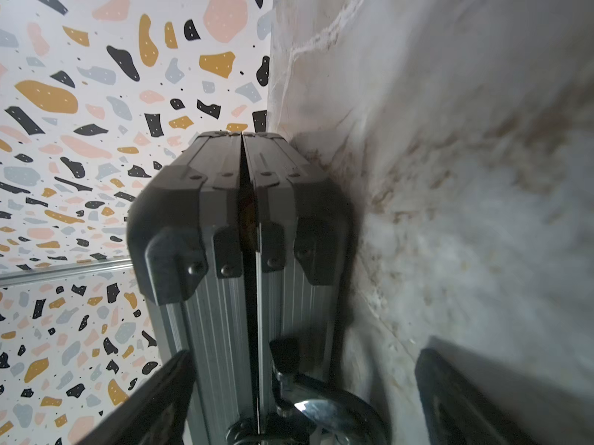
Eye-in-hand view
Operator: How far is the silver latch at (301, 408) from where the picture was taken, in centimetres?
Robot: around 13.5 centimetres
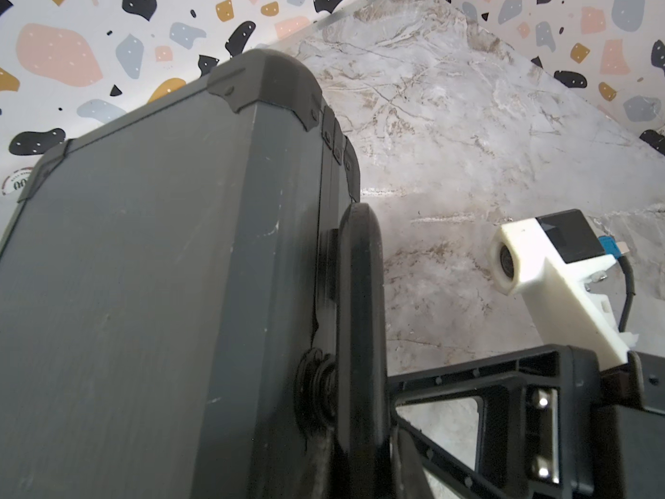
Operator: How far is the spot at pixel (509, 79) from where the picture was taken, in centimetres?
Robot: around 40.6 centimetres
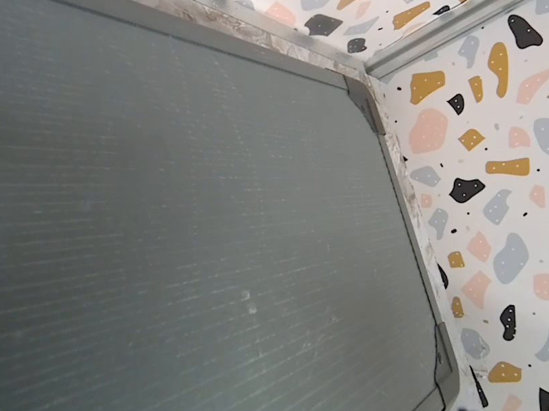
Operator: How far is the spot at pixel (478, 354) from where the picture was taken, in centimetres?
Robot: around 65.9 centimetres
